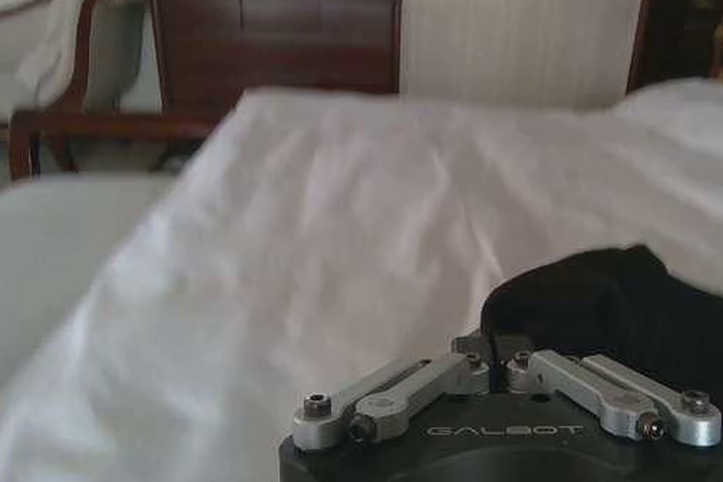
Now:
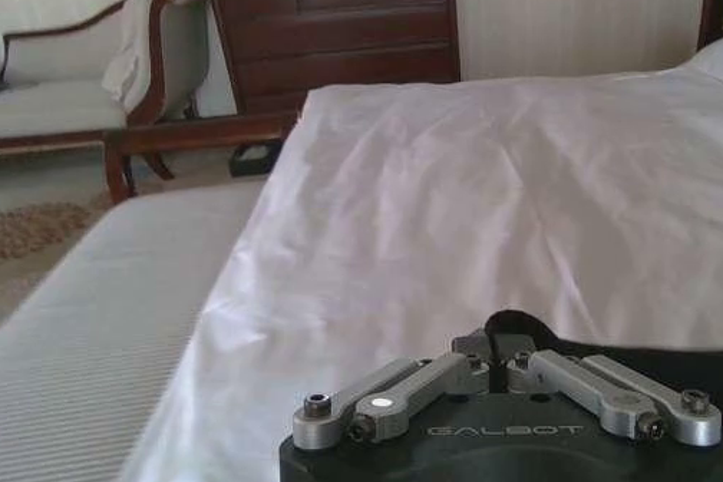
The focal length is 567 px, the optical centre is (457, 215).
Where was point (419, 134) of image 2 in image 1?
[354, 135]
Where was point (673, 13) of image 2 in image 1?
[602, 77]
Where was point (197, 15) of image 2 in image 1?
[132, 18]
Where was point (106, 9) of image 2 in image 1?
[32, 0]
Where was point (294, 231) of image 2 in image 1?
[216, 201]
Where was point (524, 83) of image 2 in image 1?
[460, 107]
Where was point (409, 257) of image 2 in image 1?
[333, 230]
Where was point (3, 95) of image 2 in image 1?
out of view
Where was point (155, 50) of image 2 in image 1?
[82, 46]
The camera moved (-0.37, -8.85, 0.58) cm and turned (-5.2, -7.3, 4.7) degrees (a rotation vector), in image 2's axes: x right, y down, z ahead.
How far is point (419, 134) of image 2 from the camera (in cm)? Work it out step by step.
Match in image 1: (354, 135)
Lens distortion: small
With the camera's turn undone = (354, 135) rotated by (5.2, 7.3, -4.7) degrees = (418, 89)
Disparity in y = 89 - 134 = -45 px
Pixels from centre = 89 - 215 = -126 px
Depth = (focal length * move down - pixels from centre * move ahead) / disparity = (567 * (-8.85) - (-126) * 0.58) / (-45) = (-5017.95 - (-73.08)) / (-45) = -4944.87 / (-45) = 109.9 cm
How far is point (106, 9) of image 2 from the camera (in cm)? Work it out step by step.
Match in image 1: (32, 0)
Lens distortion: small
With the camera's turn undone = (32, 0) rotated by (5.2, 7.3, -4.7) degrees = (107, -8)
Disparity in y = -8 - 9 = -17 px
Pixels from centre = -8 - 215 = -223 px
Depth = (focal length * move down - pixels from centre * move ahead) / disparity = (567 * (-8.85) - (-223) * 0.58) / (-17) = (-5017.95 - (-129.34)) / (-17) = -4888.61 / (-17) = 287.6 cm
